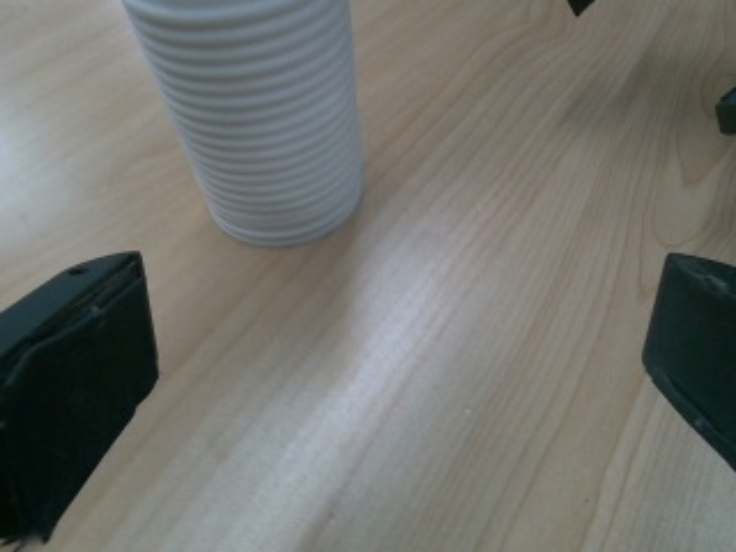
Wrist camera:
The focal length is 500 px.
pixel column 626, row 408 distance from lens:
165 millimeters
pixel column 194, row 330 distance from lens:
192 millimeters
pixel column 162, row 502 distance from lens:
154 millimeters
